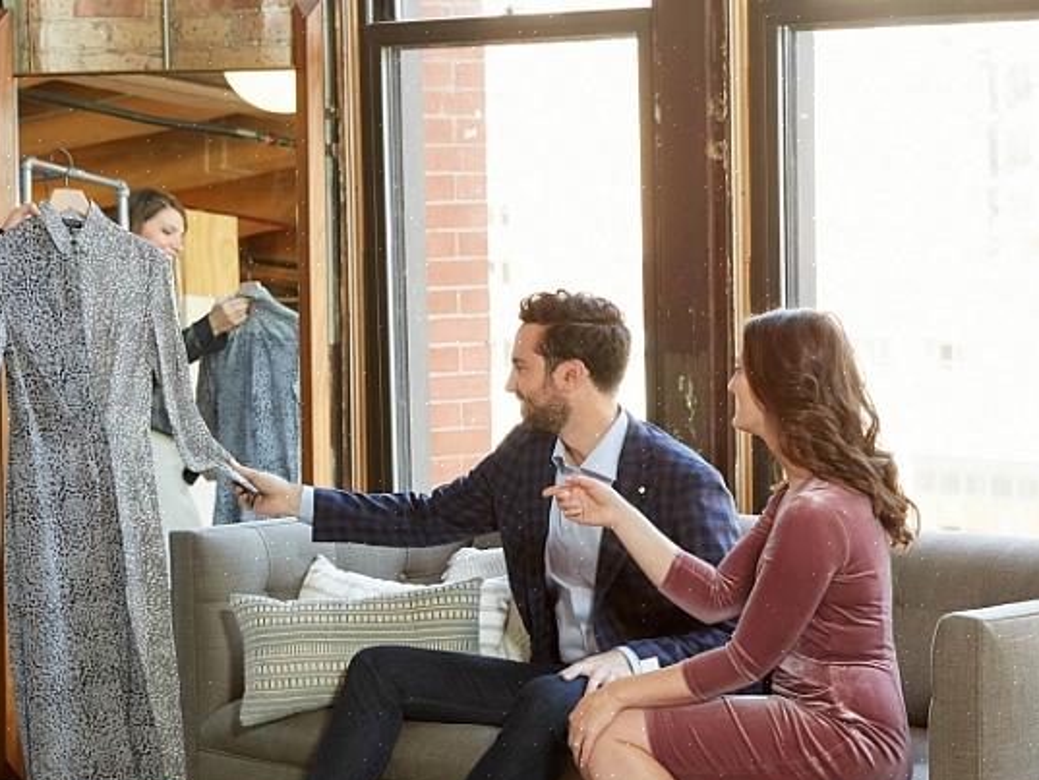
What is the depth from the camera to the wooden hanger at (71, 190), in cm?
501.6
